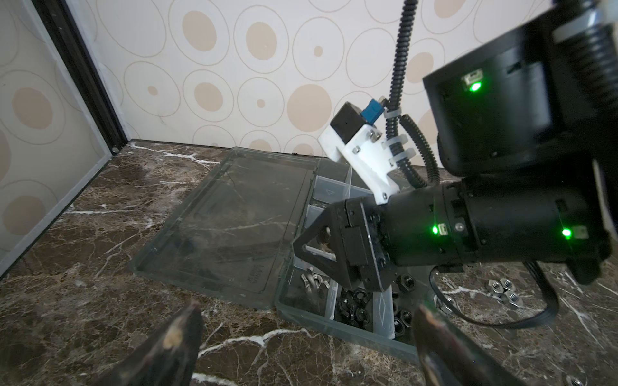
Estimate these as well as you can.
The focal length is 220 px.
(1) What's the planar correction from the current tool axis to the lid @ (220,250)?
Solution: 13.3 centimeters left, then 13.8 centimeters down
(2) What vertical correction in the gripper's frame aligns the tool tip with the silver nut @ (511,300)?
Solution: 21.3 centimeters down
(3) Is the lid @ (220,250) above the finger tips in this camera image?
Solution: yes
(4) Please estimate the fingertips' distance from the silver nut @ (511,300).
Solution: 42.6 centimeters
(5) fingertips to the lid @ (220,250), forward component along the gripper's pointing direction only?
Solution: 19.7 centimeters
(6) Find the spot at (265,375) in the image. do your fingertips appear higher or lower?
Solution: higher
